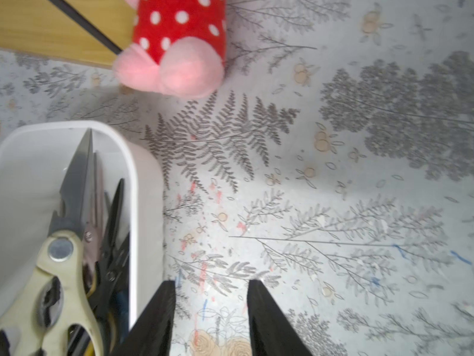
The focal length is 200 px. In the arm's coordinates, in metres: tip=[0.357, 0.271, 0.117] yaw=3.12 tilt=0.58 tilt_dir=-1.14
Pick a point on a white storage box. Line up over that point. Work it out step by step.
White storage box: at (33, 156)
Going straight down, the gripper lands at: (241, 239)
Error right in the image ≈ -0.219 m
Error up in the image ≈ 0.076 m
Image right, in the arm's axes = (cos(yaw), sin(yaw)) = (cos(3.12), sin(3.12)) = (-1.000, 0.022)
Image up, in the arm's axes = (-sin(yaw), cos(yaw)) = (-0.022, -1.000)
Move = error right × image right + error up × image up = -0.219 × (-1.000, 0.022) + 0.076 × (-0.022, -1.000) = (0.217, -0.081) m
Target = tip + move = (0.357, 0.271) + (0.217, -0.081) = (0.574, 0.190) m
Distance to move = √(0.217² + (-0.081)²) = 0.232 m
Already lined up (within 0.02 m)? 0.232 ≥ 0.02, so no
